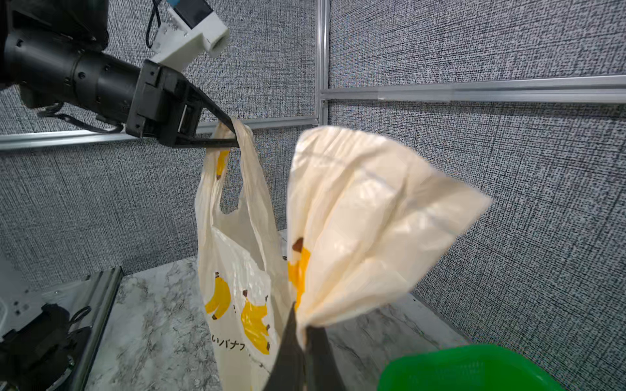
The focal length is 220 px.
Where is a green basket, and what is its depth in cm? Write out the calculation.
Position in the image: (472, 367)
Endpoints: (386, 367), (539, 367)
Apparent span = 539 − 386 = 153 px
Actual span ≈ 22.4 cm
Distance from the camera = focal length × actual span ÷ apparent span = 220 × 22.4 ÷ 153 = 32.2 cm
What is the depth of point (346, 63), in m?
0.706
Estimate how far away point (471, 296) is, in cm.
46.8
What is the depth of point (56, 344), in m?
0.416
